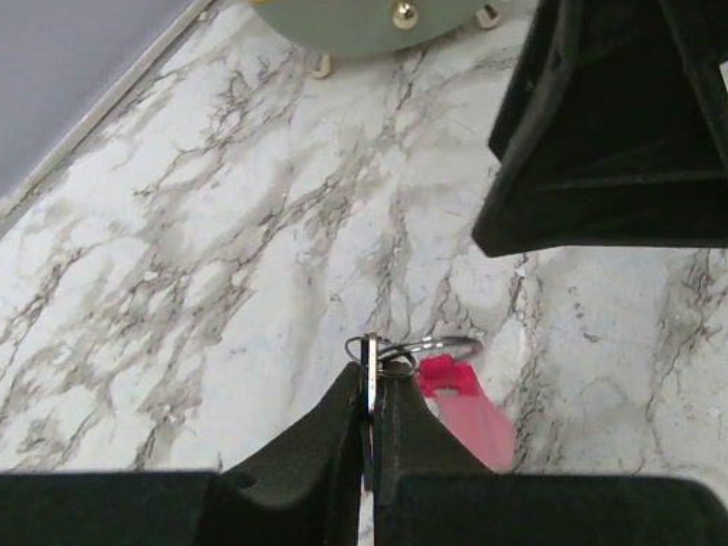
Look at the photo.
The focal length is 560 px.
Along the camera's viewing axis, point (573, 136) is 0.135 m out.
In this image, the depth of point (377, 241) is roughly 0.422 m.
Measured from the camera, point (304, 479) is 0.073 m away.
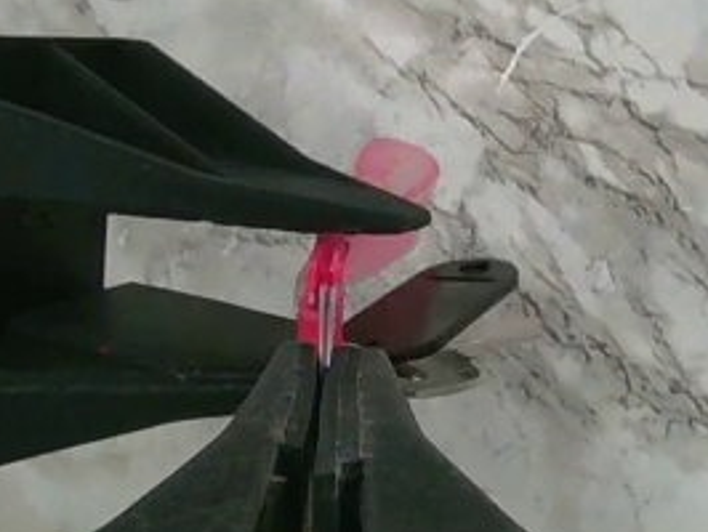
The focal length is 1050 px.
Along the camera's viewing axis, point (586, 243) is 0.347 m out.
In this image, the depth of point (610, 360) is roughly 0.343 m.
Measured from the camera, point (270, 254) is 0.375 m away.
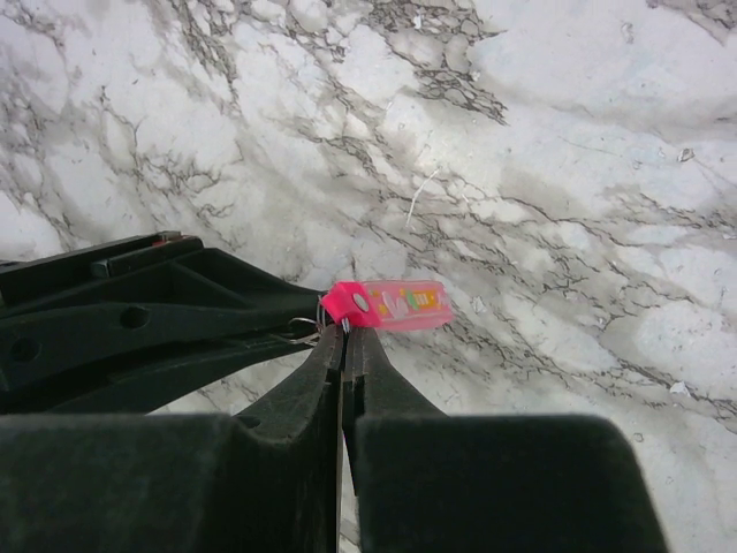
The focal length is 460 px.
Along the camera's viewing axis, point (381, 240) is 0.313 m out.
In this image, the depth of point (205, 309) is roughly 0.172 m.
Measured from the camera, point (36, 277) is 0.167 m away.
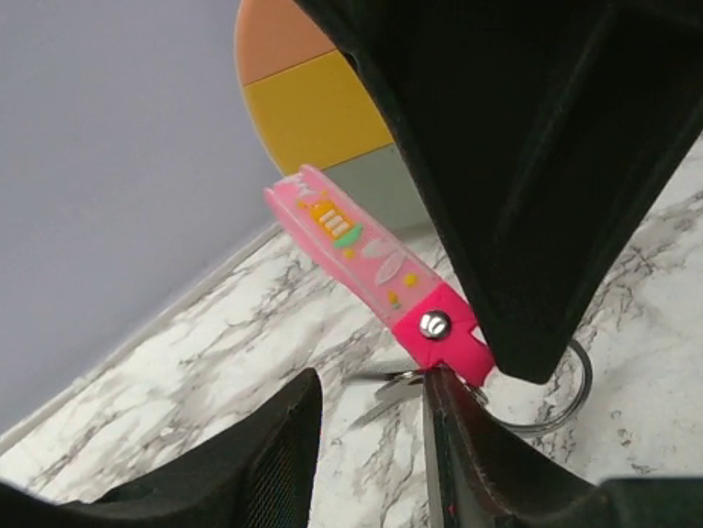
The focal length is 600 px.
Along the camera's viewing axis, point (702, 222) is 0.398 m out.
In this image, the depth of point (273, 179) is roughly 0.706 m.
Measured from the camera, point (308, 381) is 0.131 m away.
